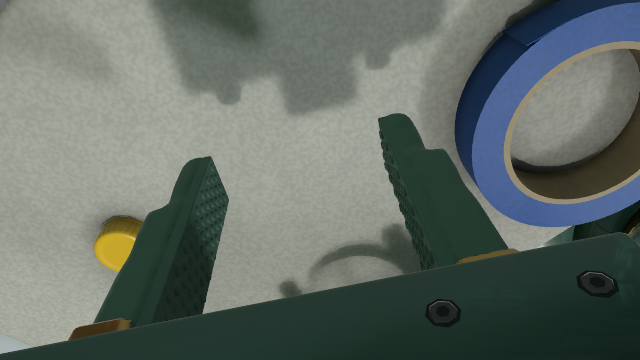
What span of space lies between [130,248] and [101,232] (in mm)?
18

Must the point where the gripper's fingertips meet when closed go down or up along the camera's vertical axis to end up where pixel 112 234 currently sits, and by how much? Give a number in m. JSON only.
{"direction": "down", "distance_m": 0.036}

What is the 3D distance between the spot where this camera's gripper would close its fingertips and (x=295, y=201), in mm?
87

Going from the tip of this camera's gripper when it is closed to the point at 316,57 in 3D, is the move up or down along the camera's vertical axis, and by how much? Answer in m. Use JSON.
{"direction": "up", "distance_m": 0.050}

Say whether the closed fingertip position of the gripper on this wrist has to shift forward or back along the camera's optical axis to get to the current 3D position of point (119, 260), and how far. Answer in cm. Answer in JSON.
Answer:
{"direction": "forward", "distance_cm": 8.4}

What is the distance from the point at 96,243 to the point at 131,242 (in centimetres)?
1.9

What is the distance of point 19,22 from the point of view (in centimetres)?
18.0

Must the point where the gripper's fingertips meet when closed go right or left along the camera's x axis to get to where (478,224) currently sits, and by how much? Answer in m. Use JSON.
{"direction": "right", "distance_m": 0.041}

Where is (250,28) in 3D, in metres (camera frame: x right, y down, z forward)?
(-0.031, -0.067, 0.187)

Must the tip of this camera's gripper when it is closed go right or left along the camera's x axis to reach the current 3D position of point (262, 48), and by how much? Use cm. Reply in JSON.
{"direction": "left", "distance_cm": 1.9}

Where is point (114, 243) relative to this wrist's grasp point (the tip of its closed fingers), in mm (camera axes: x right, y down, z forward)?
(-105, 42, 78)

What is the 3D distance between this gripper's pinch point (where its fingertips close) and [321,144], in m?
0.068

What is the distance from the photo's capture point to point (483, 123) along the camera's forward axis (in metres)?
0.190

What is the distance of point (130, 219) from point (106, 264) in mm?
29

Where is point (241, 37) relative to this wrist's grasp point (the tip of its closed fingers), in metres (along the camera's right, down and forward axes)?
(-0.028, -0.057, 0.036)

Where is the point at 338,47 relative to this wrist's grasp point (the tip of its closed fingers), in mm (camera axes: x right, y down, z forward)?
(16, -54, 41)

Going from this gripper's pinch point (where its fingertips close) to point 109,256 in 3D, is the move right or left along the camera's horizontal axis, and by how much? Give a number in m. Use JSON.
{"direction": "left", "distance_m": 0.110}

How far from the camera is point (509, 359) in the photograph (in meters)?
0.051

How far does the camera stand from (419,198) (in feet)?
0.335

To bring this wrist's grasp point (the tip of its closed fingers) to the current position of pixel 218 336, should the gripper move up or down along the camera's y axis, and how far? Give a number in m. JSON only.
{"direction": "down", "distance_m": 0.031}
